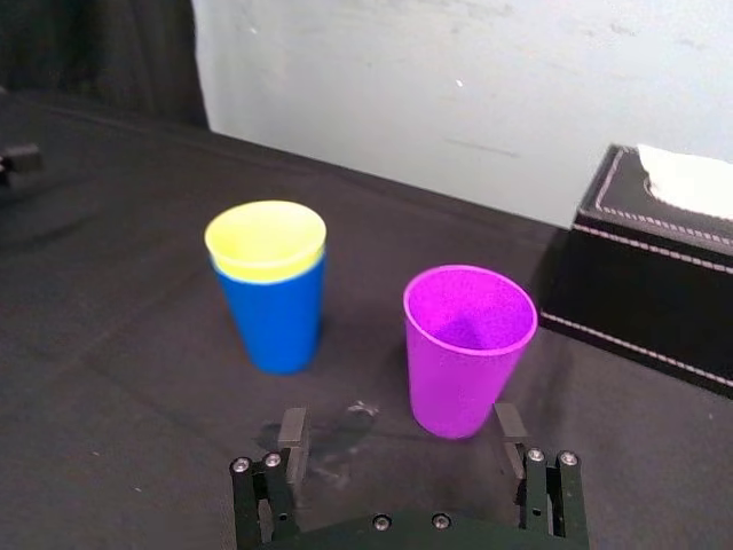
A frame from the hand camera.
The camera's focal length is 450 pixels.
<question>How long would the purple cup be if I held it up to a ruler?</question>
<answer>9.0 cm.</answer>
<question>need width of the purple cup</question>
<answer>5.6 cm.</answer>
